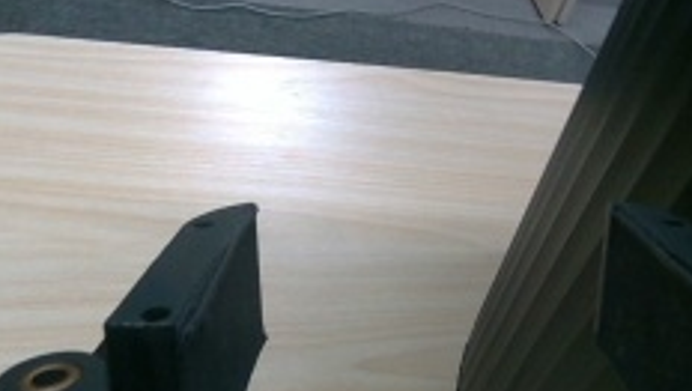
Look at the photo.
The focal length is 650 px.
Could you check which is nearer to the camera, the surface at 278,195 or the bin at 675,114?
the bin at 675,114
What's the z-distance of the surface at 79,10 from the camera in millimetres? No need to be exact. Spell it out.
one thousand three hundred fifty-five millimetres
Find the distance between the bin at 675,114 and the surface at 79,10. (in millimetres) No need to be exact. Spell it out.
one thousand four hundred thirty-eight millimetres
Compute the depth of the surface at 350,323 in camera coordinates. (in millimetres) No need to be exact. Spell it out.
two hundred twenty-eight millimetres
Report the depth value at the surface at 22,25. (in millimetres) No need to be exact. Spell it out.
one thousand two hundred ninety-two millimetres
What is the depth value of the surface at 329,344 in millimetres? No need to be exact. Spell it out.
two hundred twenty millimetres
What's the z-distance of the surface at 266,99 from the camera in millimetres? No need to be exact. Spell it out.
two hundred ninety-eight millimetres
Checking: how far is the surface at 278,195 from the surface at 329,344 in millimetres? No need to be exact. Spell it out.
sixty-nine millimetres
